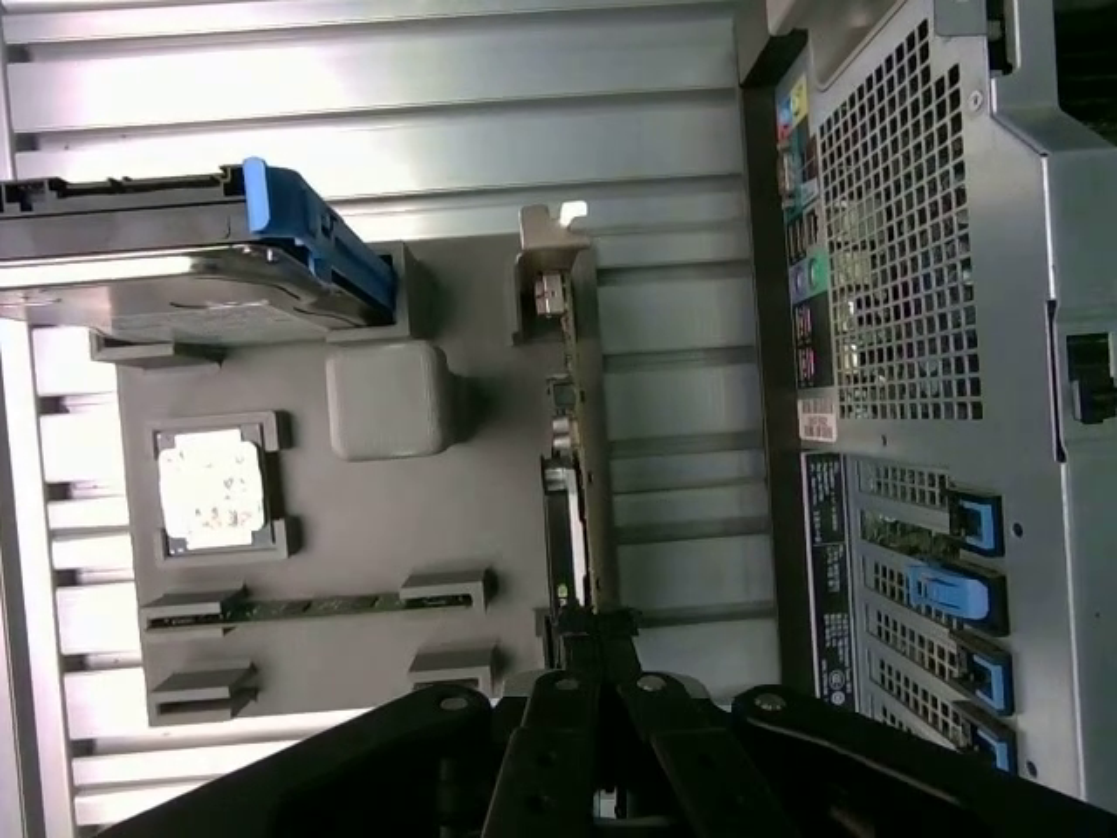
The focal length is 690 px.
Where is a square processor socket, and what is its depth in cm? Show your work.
Location: (215, 461)
Edges: (212, 418), (225, 563)
Size in pixels = √((225 − 212)² + (563 − 418)²) = 146 px
Physical size ≈ 6.3 cm
Distance from the camera = focal length × physical size / size in pixels = 690 × 6.3 / 146 = 29.8 cm
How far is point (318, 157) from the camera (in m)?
0.313
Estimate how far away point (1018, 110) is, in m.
0.161
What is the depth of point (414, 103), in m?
0.311
